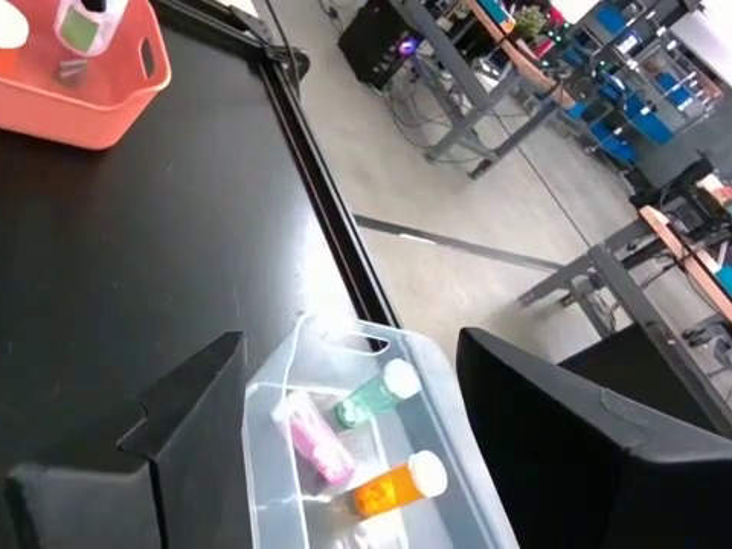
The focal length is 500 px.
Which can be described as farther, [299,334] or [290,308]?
[290,308]

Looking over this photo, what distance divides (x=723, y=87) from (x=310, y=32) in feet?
11.671

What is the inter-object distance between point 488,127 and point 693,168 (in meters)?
1.854

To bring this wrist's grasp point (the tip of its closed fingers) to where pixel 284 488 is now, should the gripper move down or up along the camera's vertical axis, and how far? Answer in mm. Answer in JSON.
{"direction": "down", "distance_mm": 103}

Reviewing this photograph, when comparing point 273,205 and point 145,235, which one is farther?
point 273,205

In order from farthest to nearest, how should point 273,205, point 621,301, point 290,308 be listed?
point 621,301 → point 273,205 → point 290,308

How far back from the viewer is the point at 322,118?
2.614 m

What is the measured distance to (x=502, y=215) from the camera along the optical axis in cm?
359.8

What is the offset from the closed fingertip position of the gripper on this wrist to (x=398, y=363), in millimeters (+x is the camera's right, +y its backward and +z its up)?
(22, -236, -43)

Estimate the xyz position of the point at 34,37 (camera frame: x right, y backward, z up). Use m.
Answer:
(-0.265, -0.367, 0.190)

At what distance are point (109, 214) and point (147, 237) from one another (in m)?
0.030

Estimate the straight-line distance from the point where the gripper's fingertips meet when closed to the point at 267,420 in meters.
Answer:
0.214

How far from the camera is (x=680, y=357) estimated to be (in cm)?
221.5

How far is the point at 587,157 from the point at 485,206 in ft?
7.878

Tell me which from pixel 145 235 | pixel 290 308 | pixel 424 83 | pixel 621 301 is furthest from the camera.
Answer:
pixel 424 83

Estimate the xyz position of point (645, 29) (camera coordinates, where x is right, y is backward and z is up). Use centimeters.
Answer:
(245.7, -459.3, 216.5)

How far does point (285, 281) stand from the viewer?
16.32 inches

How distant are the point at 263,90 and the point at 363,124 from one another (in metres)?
2.421

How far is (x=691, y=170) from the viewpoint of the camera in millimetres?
4396

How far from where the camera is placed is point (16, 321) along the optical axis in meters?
0.249

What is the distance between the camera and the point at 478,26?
11.053 feet

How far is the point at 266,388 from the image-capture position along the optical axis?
314mm

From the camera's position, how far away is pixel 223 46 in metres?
0.591

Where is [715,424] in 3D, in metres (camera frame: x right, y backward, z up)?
(1.298, -1.980, -0.561)

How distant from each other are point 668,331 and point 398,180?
1.462m

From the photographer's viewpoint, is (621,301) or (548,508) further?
(621,301)

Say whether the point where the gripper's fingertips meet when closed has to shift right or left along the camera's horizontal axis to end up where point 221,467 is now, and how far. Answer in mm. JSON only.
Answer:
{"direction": "left", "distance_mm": 25}
